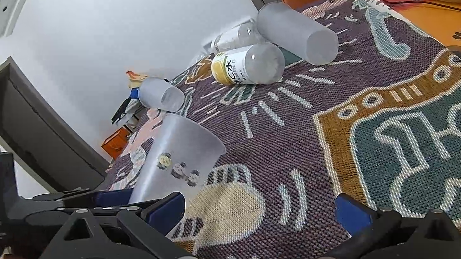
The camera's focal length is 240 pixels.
> I'm about to grab the bottle located at [259, 63]. How wide is it, in m? Answer in JSON.
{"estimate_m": 0.057}
> What is the depth value of the cup located at [297, 33], in m? Answer in JSON.
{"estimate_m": 0.312}
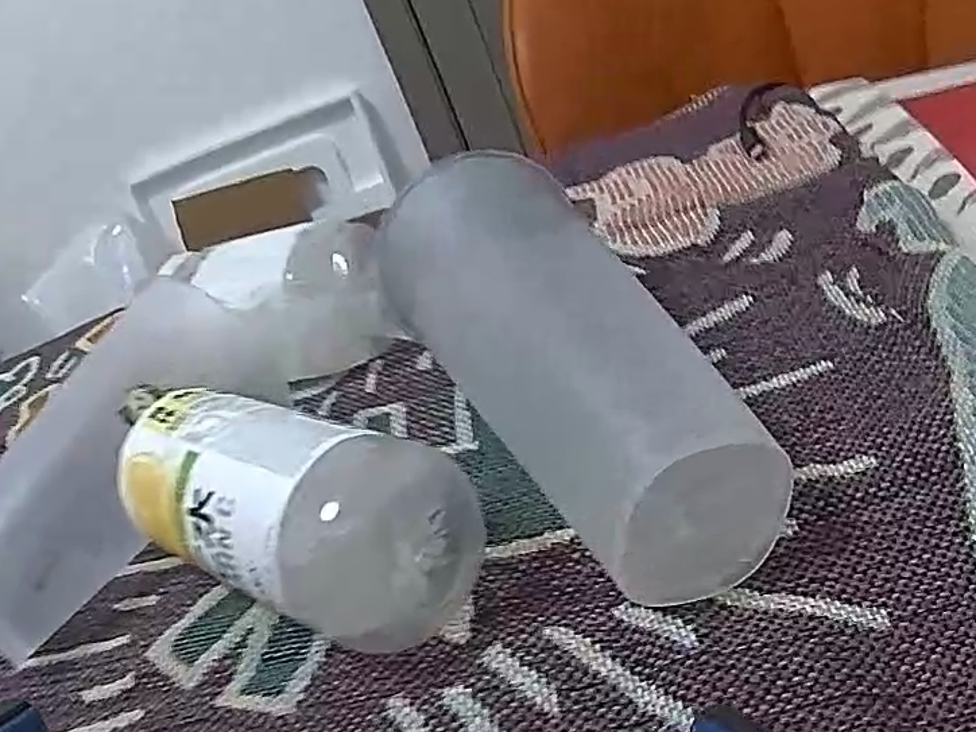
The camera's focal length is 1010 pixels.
> What is the depth value of the bottle located at [347, 530], in m? Answer in JSON.
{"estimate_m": 0.271}
